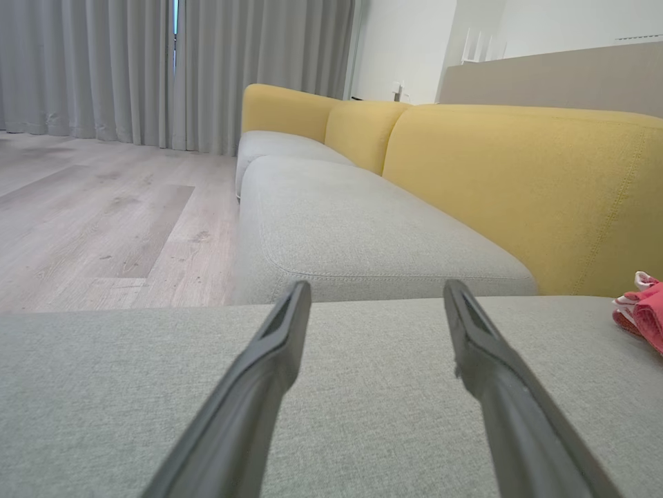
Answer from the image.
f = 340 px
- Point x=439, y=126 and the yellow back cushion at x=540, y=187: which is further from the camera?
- point x=439, y=126
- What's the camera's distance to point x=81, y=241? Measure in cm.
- 124.9 centimetres
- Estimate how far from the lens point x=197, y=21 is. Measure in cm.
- 297.1 centimetres
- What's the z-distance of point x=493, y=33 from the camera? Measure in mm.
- 1650 millimetres
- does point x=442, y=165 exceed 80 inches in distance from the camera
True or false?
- false
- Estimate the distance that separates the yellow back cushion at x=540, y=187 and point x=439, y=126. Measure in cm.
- 53.5 centimetres
